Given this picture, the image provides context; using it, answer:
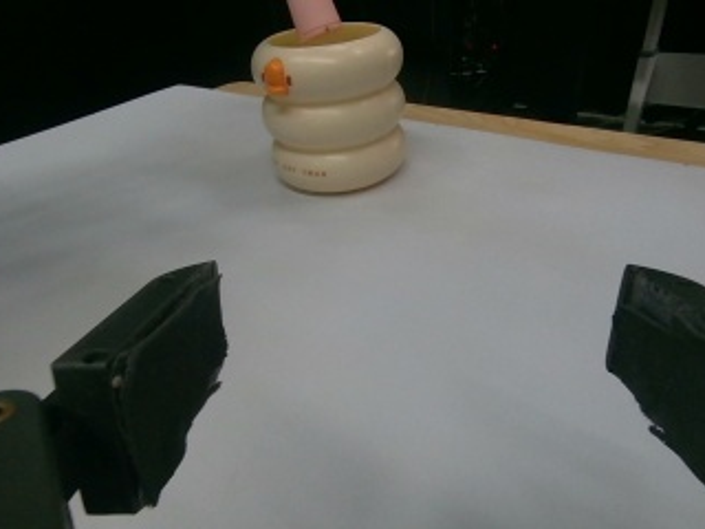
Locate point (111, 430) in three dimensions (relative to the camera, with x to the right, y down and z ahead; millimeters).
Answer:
(-33, 23, 66)

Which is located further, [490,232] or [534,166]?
[534,166]

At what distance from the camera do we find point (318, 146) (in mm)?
319

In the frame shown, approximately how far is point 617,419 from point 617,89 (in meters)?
1.95

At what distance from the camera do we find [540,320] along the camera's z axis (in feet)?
0.72

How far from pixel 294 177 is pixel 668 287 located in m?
0.29

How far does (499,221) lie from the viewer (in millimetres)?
294

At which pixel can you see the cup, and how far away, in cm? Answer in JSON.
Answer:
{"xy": [331, 109], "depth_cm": 30.6}

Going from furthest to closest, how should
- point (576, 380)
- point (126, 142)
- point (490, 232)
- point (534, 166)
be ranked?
1. point (126, 142)
2. point (534, 166)
3. point (490, 232)
4. point (576, 380)

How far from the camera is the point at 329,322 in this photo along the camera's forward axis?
0.770 ft

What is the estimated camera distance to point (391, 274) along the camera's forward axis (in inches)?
10.27

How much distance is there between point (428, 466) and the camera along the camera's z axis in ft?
0.55

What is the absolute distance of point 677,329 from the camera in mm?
72

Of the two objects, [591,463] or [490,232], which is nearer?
[591,463]

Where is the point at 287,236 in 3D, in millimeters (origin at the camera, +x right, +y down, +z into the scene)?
(-41, -17, 303)

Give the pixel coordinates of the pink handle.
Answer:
(311,12)

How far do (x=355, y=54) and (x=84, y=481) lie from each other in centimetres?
27.7

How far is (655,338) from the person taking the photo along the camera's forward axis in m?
0.08

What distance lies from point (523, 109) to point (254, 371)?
6.616ft
